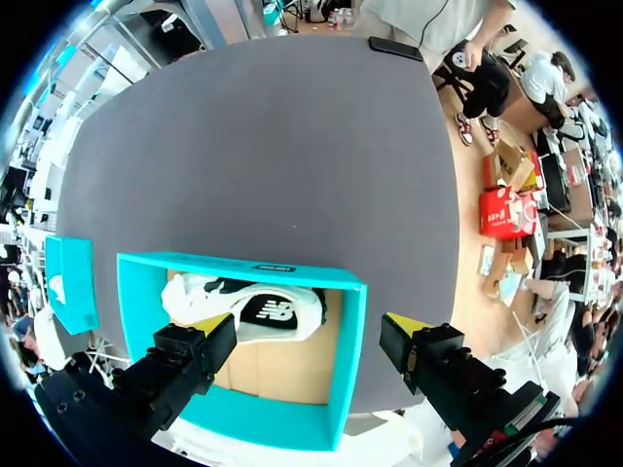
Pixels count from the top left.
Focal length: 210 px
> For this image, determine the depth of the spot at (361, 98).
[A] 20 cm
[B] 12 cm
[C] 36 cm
[C] 36 cm
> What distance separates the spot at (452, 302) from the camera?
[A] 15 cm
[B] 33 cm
[B] 33 cm
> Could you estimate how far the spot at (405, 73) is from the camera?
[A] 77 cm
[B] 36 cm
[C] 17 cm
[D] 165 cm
[B] 36 cm
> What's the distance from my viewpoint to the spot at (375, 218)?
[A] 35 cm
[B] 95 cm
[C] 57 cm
[A] 35 cm
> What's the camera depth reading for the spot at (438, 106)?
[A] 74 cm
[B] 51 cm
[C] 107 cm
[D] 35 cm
[D] 35 cm
